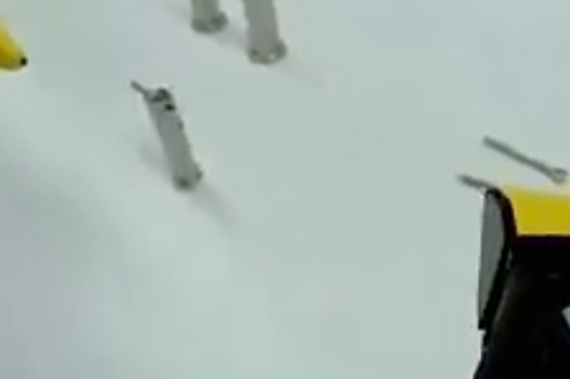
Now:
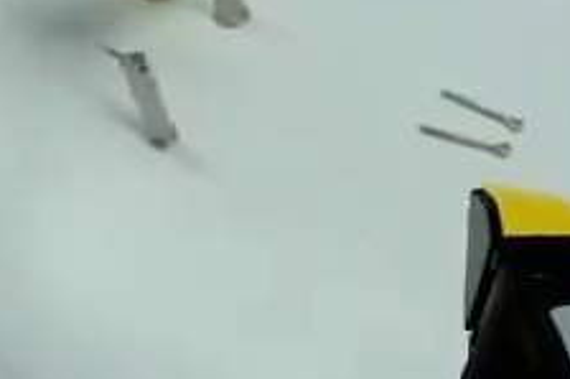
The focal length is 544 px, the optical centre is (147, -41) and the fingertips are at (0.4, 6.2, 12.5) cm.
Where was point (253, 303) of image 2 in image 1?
[269, 353]
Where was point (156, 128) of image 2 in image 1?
[180, 168]
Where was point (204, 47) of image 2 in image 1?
[236, 84]
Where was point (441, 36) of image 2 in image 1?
[482, 78]
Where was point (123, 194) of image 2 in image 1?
[142, 234]
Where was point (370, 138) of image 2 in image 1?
[403, 184]
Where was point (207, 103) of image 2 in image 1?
[236, 142]
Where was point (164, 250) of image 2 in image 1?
[180, 294]
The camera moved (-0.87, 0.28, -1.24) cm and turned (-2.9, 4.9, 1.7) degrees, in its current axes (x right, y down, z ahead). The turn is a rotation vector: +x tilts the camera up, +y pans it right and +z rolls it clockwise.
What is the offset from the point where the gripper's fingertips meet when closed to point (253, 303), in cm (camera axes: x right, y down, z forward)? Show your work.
Match in image 1: (269, 353)
Lens distortion: too large to triangulate
Depth ≈ 19.8 cm
Right of the camera ≈ 4.6 cm
Down from the camera ≈ 15.0 cm
Offset = (right, down, depth) - fingertips = (4.6, 15.0, 19.8) - (0.4, 6.2, 12.5) = (4.2, 8.8, 7.3) cm
Would the fingertips close on that exact spot? no
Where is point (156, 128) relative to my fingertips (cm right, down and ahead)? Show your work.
Match in image 1: (180, 168)
Lens distortion: small
Without the rotation = (180, 168) rotated by (2.9, -4.9, -1.7) degrees = (139, 136)
Parallax in x = 139 - 156 = -17 px
Pixels from centre = 139 - 147 = -8 px
Depth = (focal length × move right - pixels from centre × move ahead) / parallax = (544 × (-0.87) - (-8) × (-1.24)) / (-17) = (-473.28 - 9.92) / (-17) = -483.2 / (-17) = 28.4 cm
Right of the camera ≈ 0.5 cm
Down from the camera ≈ 9.2 cm
Offset = (right, down, depth) - fingertips = (0.5, 9.2, 28.4) - (0.4, 6.2, 12.5) = (0.1, 3.0, 15.9) cm
Would the fingertips close on that exact spot? no
